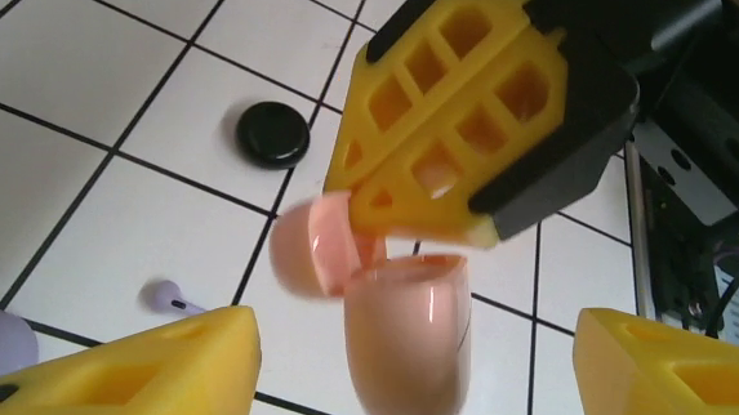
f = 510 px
(1) depth check: moving the lilac earbud at (161, 294) to the pale pink charging case at (408, 303), does it go closer to the camera or farther from it?
a. farther b. closer
Solution: b
(2) Hey, how would you shift the lilac earbud at (161, 294) so it ends up where the black round disc case at (271, 130) is? Use the camera's left/right, up/down and forward/back.
a. left by 4.1 cm; up by 8.9 cm; forward by 6.3 cm b. right by 4.1 cm; down by 8.9 cm; forward by 6.3 cm c. left by 4.1 cm; down by 8.9 cm; forward by 6.3 cm d. right by 4.1 cm; up by 8.9 cm; forward by 6.3 cm
Solution: d
(3) With an aperture of 9 cm, is the gripper too narrow for the black round disc case at (271, 130)?
a. No b. Yes
Solution: a
(4) Is the black round disc case at (271, 130) on the right-hand or left-hand side of the pale pink charging case at (408, 303) in this picture?
a. left b. right
Solution: a
(5) which way does the black round disc case at (271, 130) move in the image to get to the pale pink charging case at (408, 303), up or down?
a. up b. down
Solution: b
